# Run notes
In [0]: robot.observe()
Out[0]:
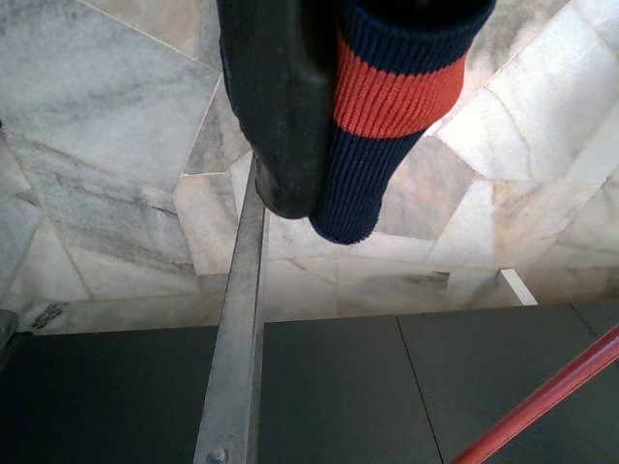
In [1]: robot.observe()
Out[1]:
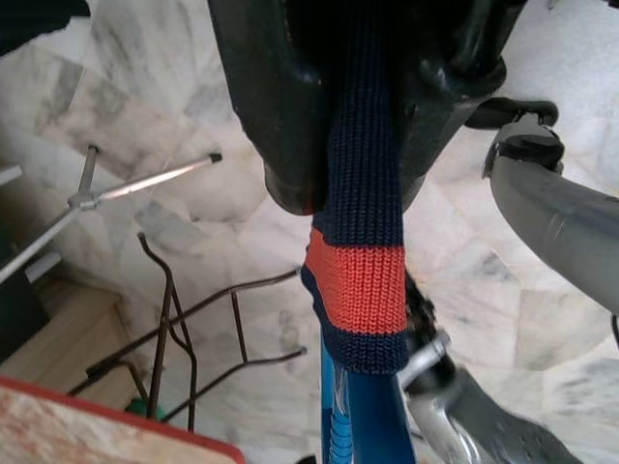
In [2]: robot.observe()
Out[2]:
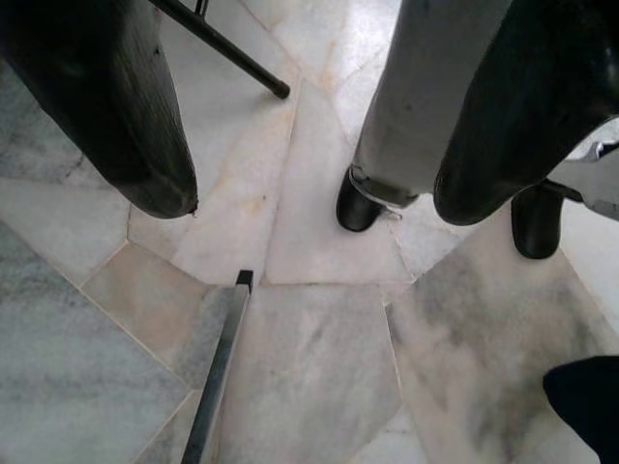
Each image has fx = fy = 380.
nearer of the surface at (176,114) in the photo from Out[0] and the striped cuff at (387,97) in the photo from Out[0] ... striped cuff at (387,97) in the photo from Out[0]
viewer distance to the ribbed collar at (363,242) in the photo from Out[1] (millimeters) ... 61
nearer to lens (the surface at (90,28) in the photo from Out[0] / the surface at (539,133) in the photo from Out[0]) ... surface at (90,28) in the photo from Out[0]
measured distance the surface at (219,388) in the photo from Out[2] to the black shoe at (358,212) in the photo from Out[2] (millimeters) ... 326
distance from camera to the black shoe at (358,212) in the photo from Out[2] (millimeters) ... 603
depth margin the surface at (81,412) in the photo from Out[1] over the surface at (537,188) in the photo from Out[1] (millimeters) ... 322
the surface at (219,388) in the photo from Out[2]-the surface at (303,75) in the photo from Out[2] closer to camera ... surface at (219,388) in the photo from Out[2]
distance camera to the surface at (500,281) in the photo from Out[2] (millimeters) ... 605
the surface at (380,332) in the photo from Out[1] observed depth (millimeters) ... 64
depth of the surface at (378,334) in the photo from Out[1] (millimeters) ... 64
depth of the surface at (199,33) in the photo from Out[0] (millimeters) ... 652
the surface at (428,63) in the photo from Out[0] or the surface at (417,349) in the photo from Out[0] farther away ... surface at (417,349) in the photo from Out[0]
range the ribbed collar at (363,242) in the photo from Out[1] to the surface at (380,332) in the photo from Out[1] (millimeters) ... 16
